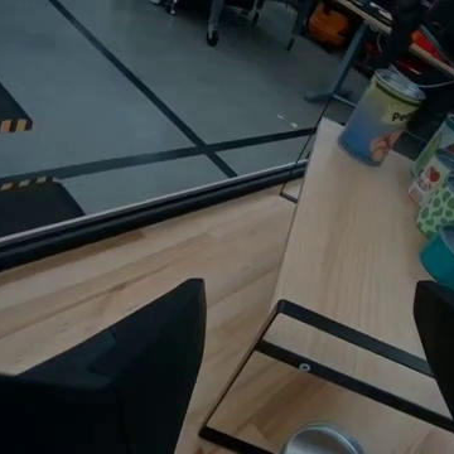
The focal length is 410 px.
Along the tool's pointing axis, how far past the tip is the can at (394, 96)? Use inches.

15.7 inches

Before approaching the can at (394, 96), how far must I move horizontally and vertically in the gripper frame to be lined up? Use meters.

0.120 meters to the right, then 0.041 meters up

